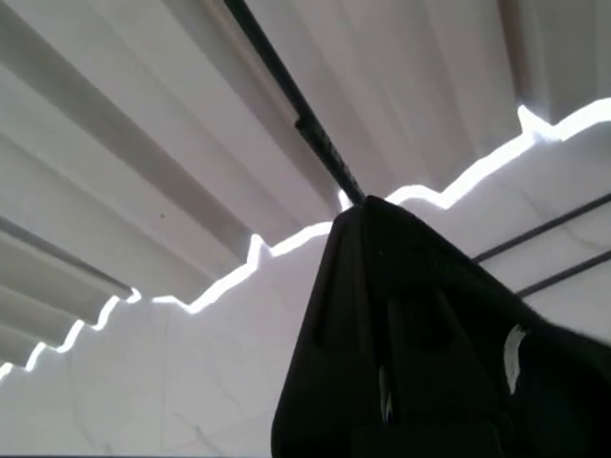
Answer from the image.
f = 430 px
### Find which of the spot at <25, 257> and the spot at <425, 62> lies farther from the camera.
The spot at <25, 257>.

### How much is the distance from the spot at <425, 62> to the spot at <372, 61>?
13.1 cm.

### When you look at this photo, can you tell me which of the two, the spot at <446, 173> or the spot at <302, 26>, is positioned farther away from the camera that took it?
The spot at <446, 173>.

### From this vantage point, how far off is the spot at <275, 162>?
123.4 cm.

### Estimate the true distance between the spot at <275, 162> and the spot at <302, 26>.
40.9 cm.

